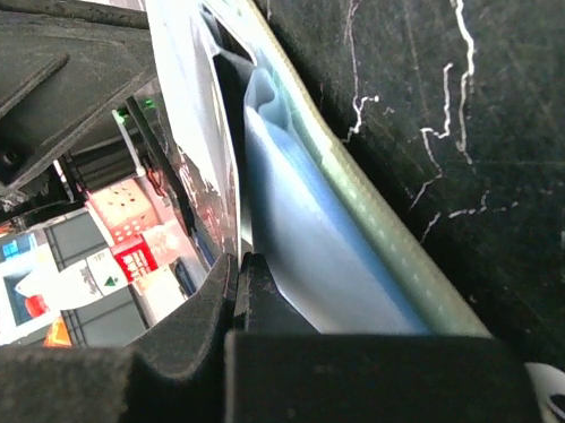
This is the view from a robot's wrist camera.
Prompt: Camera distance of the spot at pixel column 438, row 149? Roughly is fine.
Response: 71 mm

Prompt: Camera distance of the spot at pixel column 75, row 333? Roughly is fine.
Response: 2293 mm

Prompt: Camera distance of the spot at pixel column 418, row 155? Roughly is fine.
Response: 76 mm

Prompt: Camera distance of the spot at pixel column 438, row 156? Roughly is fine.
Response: 72 mm

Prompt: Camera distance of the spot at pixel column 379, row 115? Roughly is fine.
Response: 81 mm

